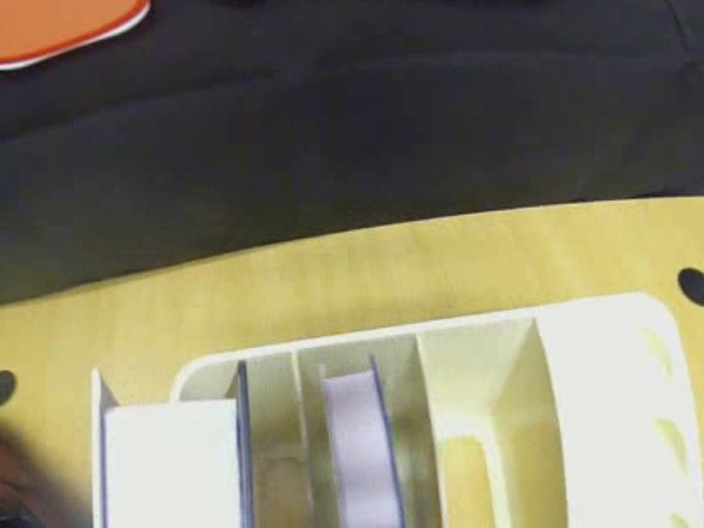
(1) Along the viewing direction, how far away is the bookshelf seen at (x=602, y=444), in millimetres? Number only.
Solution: 328
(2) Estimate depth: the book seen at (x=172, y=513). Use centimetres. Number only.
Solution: 10.5
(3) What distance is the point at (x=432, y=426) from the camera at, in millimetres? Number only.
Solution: 337
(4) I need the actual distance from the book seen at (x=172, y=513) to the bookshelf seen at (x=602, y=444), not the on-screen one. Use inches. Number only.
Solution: 12.3
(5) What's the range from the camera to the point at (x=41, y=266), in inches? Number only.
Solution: 22.2
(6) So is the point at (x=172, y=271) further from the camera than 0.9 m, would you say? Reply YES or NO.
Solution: NO
